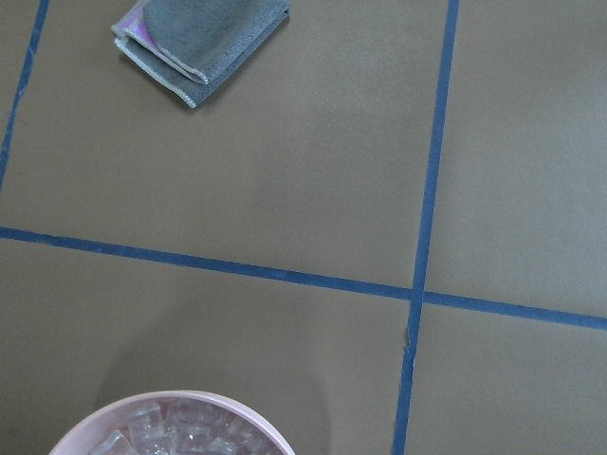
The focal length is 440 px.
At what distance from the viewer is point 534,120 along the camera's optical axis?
1.310 feet

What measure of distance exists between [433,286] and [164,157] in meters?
0.273

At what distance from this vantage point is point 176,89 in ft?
1.342

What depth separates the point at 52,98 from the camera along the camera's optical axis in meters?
0.427

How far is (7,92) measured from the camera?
1.411ft

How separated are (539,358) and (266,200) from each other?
0.892ft

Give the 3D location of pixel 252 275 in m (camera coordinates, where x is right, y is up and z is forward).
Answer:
(-0.047, -0.044, 0.393)

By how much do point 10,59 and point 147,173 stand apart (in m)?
0.189

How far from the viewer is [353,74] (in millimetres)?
414

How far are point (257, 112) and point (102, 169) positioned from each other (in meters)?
0.156

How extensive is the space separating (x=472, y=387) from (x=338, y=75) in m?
0.303

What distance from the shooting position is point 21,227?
41.1 centimetres

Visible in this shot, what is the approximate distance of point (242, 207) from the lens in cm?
40.2

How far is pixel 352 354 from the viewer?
1.243ft

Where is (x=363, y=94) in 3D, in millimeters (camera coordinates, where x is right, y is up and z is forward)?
(55, 123, 411)

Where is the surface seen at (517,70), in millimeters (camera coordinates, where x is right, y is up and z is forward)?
(197, 144, 406)

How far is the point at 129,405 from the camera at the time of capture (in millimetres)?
298

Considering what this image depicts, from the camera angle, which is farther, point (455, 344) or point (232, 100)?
point (232, 100)

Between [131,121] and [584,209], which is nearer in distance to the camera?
[584,209]

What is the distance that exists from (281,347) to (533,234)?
24.3 cm

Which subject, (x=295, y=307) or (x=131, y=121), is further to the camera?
(x=131, y=121)
